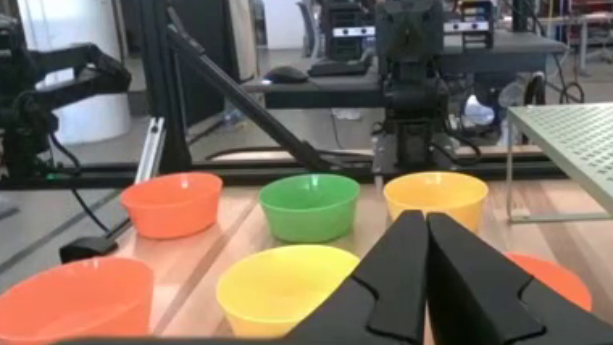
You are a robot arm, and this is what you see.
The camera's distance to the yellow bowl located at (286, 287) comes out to 0.463 m.
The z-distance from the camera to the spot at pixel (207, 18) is 3.287 m.
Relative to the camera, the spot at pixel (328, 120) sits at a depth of 1.318 m.
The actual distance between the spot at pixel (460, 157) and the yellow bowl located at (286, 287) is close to 0.425 m.
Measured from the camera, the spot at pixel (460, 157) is 0.783 m away.
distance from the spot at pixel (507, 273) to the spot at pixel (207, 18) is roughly 3.412 m
